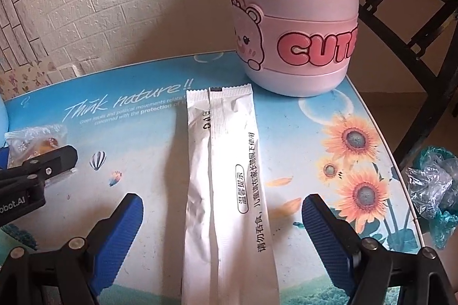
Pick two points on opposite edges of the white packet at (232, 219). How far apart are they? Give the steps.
Physical span ~ 2.8 cm
Edge pixels: (213, 221), (267, 218)
Span in the image = sqrt((267 - 213)**2 + (221 - 218)**2) = 54 px
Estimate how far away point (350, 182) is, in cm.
13.1
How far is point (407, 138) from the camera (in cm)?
32.0
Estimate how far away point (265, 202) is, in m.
0.12
